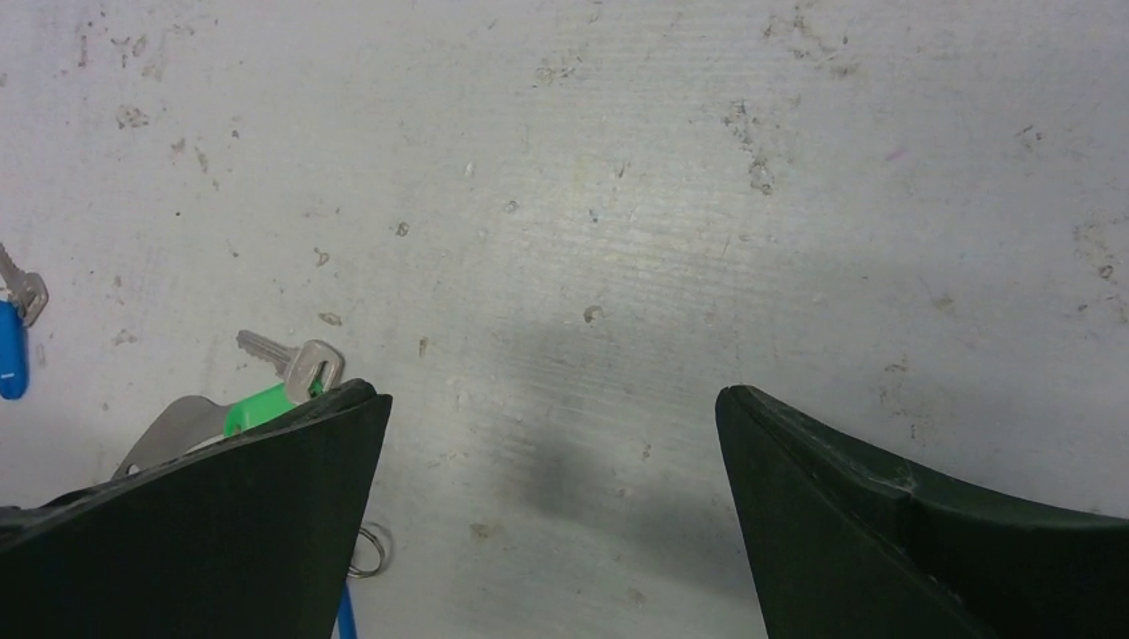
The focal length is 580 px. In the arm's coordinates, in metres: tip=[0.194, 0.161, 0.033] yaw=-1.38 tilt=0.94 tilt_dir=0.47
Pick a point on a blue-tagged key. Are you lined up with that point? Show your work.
Blue-tagged key: at (29, 306)
Spot straight below the gripper: (589, 378)
Gap right in the image ≈ -0.284 m
Gap up in the image ≈ 0.025 m
Image right, in the arm's axes = (cos(yaw), sin(yaw)) = (cos(-1.38), sin(-1.38)) = (0.190, -0.982)
Image up, in the arm's axes = (-sin(yaw), cos(yaw)) = (0.982, 0.190)
Move = gap right × image right + gap up × image up = -0.284 × (0.190, -0.982) + 0.025 × (0.982, 0.190) = (-0.029, 0.284) m
Goal = tip + move = (0.194, 0.161) + (-0.029, 0.284) = (0.165, 0.445) m
Distance to move = √((-0.029)² + 0.284²) = 0.285 m
Lined up (within 0.02 m)? 0.285 ≥ 0.02, so no
